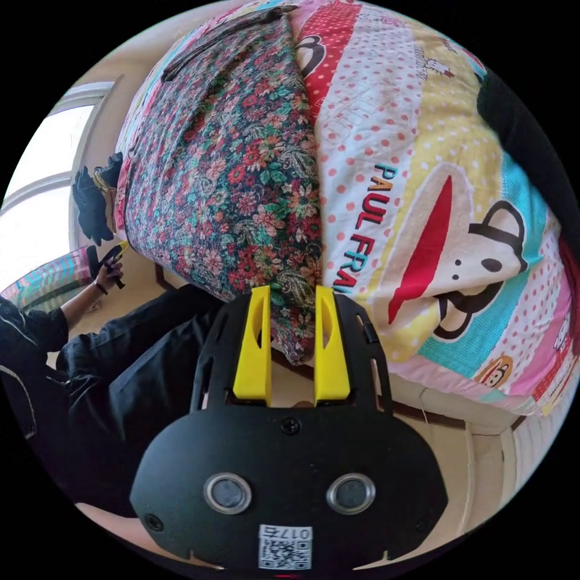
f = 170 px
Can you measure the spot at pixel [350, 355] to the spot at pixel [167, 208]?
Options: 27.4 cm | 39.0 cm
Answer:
39.0 cm
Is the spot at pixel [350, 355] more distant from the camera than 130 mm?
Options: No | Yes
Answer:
No
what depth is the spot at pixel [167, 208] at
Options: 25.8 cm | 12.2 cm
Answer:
25.8 cm
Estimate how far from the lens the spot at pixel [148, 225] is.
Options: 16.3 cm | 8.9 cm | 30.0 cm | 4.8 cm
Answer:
30.0 cm
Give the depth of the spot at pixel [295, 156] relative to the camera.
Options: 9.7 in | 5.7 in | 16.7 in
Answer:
5.7 in
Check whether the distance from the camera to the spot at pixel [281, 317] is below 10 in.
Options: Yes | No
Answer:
Yes
